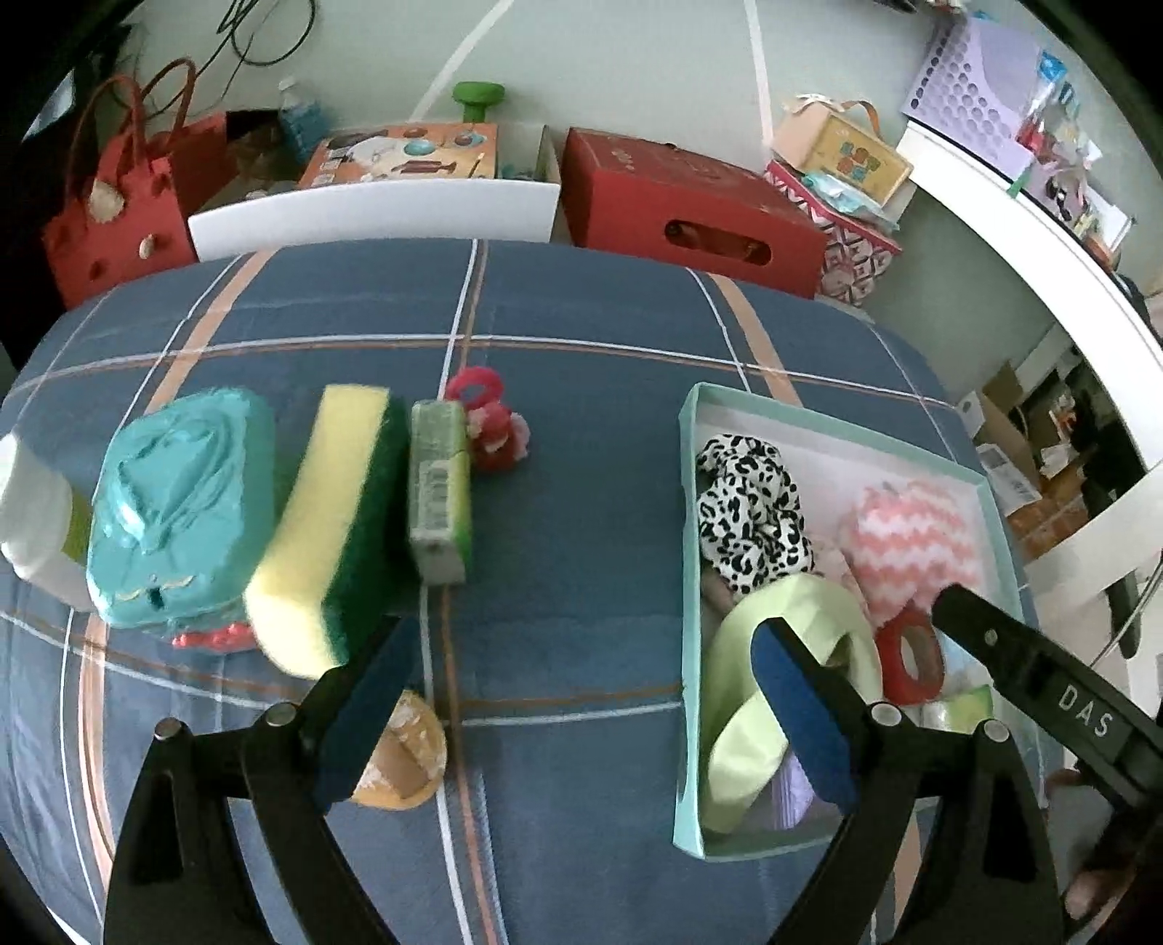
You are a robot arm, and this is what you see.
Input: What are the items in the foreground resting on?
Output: A dark blue cloth with crossing stripes
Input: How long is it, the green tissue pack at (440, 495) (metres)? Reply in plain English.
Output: close to 0.077m
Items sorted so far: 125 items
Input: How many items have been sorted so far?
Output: 125 items
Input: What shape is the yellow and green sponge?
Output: It is a rectangular block.
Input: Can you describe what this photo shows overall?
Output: Dark gripper jaws reach over a cloth-covered surface with assorted small items on the left and an open box of soft things and other odds and ends on the right. Behind them, a red bag, a red box and other containers stand against a pale wall.
